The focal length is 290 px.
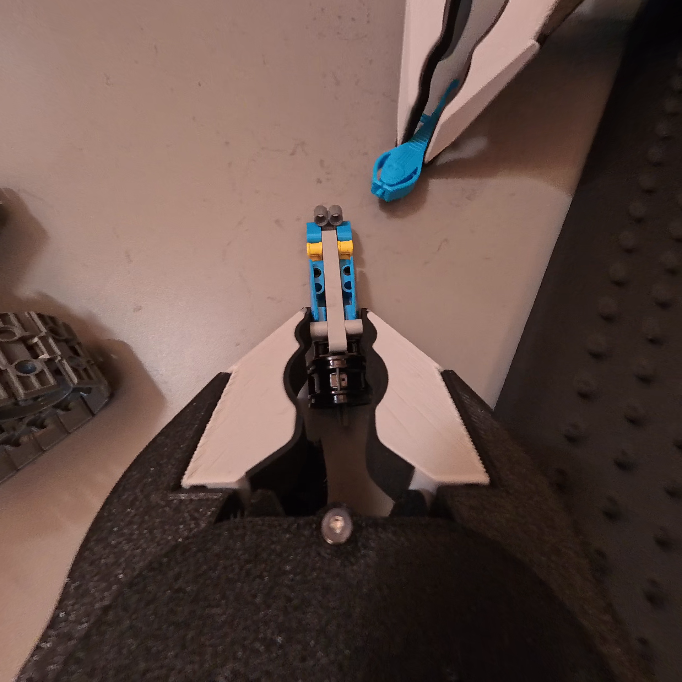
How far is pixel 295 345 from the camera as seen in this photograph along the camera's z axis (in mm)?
106

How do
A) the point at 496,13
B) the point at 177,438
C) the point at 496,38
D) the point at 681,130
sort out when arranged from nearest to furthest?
the point at 177,438 → the point at 496,38 → the point at 681,130 → the point at 496,13

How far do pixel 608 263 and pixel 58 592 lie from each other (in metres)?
0.30

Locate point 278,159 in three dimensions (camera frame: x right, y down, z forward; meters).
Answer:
(-0.039, -0.114, 0.179)

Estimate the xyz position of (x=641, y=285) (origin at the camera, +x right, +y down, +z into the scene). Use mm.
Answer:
(155, -29, 147)

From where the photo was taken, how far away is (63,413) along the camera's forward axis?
0.13 metres

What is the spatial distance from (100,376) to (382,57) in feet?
0.88

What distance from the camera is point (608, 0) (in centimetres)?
23.1

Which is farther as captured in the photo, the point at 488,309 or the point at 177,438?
the point at 488,309

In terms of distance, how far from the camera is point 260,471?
0.212ft

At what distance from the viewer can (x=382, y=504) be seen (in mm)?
135

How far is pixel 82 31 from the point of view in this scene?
0.642 ft

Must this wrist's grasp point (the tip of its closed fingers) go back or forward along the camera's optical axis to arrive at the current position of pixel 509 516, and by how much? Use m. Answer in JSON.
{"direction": "back", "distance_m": 0.096}

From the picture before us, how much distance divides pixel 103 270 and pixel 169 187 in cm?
6.1

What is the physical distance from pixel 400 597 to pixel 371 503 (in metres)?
0.10

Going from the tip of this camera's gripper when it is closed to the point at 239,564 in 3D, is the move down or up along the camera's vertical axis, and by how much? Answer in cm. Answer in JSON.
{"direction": "down", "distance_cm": 5.1}

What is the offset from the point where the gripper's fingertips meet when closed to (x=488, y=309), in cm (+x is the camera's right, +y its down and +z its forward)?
(8.4, -0.3, 0.9)

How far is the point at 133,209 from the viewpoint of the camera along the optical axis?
166 mm

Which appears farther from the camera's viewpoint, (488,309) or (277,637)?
(488,309)

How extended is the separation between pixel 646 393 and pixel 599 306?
4.5 cm

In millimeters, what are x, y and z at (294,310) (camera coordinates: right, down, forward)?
(-25, -16, 156)

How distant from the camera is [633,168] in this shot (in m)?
0.17

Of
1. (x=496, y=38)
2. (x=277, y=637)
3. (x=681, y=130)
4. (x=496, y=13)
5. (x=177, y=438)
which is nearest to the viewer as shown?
(x=277, y=637)

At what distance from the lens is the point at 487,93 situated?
0.14 meters

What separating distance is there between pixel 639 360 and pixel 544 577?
144mm

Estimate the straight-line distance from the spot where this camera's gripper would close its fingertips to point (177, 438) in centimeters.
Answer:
9.9

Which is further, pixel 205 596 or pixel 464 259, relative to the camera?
pixel 464 259
